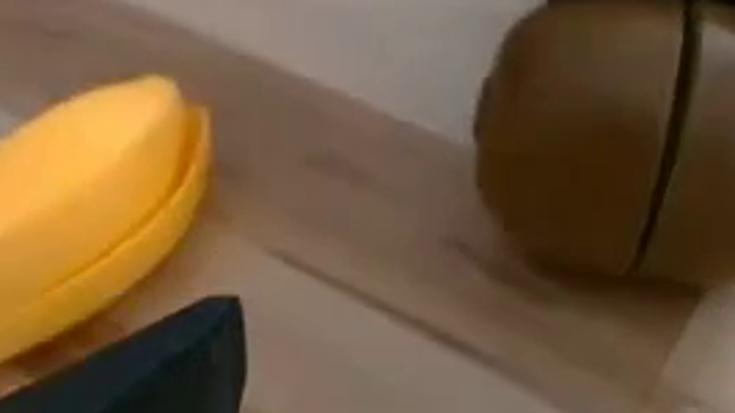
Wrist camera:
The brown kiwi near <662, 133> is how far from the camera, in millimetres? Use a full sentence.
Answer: The brown kiwi near <662, 133> sits 137 millimetres from the camera.
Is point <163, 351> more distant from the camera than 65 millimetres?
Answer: Yes
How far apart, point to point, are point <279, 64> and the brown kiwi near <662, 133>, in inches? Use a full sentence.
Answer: The vector from point <279, 64> to the brown kiwi near <662, 133> has a length of 4.3 inches.
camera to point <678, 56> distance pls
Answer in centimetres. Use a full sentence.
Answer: In camera coordinates, point <678, 56> has a depth of 13.9 centimetres.
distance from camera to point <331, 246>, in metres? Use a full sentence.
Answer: Point <331, 246> is at a depth of 0.185 metres.
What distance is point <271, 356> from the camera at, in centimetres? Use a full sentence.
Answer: Point <271, 356> sits 17.2 centimetres from the camera.
